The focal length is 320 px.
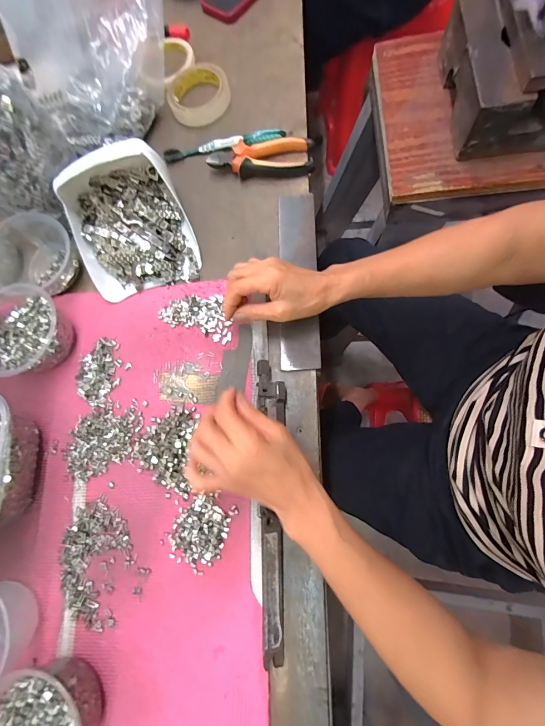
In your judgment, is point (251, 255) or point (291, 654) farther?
point (251, 255)

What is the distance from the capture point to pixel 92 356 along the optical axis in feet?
1.41

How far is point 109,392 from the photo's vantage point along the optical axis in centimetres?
42.0

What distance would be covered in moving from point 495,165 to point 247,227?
36.4 cm

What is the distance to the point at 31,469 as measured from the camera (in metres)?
0.39

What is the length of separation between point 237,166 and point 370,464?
51.4 cm

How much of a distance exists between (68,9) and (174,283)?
0.37 metres

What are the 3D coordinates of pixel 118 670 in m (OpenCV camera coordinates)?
(-0.166, 0.330, 0.347)

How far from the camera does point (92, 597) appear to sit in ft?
1.20

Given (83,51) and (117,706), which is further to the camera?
(83,51)

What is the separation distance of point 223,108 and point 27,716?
79.2 centimetres

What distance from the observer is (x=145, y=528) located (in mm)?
377

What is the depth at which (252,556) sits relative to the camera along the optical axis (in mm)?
352

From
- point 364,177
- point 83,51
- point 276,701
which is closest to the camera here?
point 276,701

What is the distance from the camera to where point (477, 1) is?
0.43 m

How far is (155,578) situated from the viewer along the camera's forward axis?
0.36 m

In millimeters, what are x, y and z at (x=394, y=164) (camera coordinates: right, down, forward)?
(183, -297, 484)

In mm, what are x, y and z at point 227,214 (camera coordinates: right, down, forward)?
(-67, -218, 476)

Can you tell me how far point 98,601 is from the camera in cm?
36.5

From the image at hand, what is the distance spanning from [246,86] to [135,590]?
2.378ft

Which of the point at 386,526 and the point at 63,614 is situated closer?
the point at 63,614

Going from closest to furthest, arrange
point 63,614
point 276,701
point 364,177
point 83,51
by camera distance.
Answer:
point 276,701
point 63,614
point 83,51
point 364,177

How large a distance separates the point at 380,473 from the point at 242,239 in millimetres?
430
